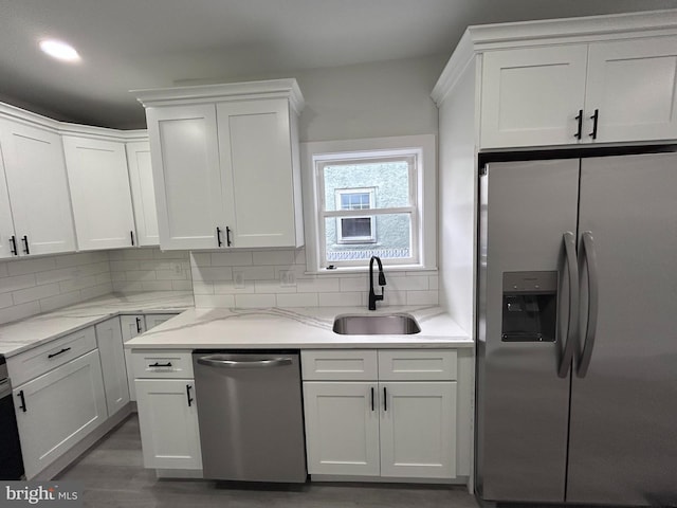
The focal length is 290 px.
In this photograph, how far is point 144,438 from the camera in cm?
174

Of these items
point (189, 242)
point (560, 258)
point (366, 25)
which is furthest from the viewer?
point (189, 242)

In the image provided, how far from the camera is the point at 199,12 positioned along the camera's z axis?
147cm

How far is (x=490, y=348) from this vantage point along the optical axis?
4.67 ft

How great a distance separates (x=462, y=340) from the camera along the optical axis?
1540 millimetres

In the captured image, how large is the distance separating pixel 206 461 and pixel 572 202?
2.36 meters

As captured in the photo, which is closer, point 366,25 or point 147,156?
point 366,25

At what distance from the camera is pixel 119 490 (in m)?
1.77

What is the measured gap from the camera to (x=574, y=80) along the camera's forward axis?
4.44 ft

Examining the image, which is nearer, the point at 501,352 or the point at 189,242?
the point at 501,352

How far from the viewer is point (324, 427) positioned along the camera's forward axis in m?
1.65

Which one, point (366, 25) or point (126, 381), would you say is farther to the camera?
point (126, 381)

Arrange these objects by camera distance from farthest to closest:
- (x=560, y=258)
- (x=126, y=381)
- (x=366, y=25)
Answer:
(x=126, y=381)
(x=366, y=25)
(x=560, y=258)

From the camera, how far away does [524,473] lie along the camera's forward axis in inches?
58.0

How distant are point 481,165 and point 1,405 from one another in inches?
113

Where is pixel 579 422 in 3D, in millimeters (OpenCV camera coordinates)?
(1177, 825, 1421)

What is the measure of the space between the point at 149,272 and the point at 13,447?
5.07 ft

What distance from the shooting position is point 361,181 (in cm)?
226

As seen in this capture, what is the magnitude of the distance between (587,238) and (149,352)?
2328mm

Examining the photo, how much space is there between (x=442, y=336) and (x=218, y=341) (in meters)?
1.25

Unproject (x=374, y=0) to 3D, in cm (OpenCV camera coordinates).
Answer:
(18, -126, 144)

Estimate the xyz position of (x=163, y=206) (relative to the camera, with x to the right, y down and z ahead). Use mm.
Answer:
(-1165, -313, 1934)

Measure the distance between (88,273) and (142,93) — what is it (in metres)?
1.85
